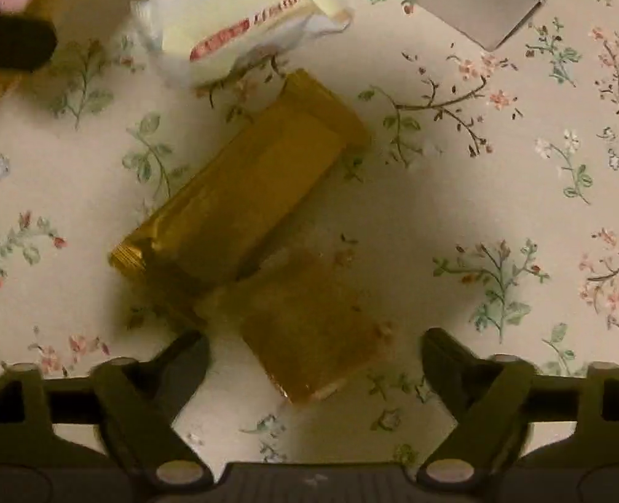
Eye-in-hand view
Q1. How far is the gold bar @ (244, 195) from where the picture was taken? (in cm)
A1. Approx. 15.3 cm.

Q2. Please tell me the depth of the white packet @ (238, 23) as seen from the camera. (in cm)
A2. Approx. 16.7 cm.

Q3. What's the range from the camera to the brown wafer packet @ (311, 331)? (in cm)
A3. Approx. 14.9 cm.

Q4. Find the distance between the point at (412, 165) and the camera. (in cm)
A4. Approx. 18.2 cm.

